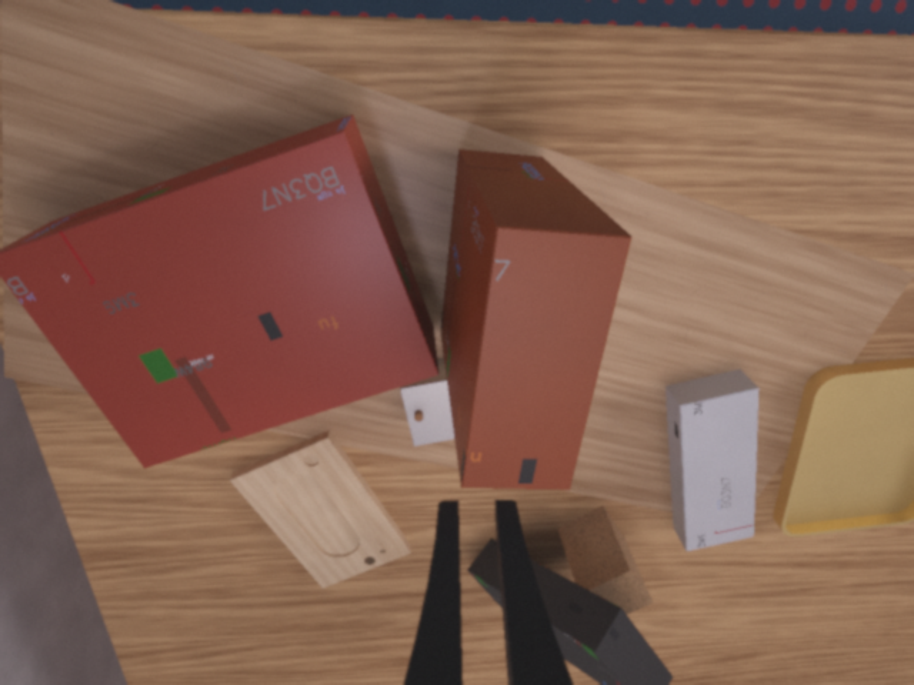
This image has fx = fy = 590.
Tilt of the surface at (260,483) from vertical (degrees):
90
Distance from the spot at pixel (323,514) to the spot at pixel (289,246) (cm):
29
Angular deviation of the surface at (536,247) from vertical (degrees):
90
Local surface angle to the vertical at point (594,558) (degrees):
0
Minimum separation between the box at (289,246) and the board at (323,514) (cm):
6
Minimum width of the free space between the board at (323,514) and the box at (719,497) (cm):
26
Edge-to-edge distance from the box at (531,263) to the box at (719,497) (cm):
15
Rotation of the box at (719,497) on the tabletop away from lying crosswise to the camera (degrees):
78
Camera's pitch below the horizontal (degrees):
62
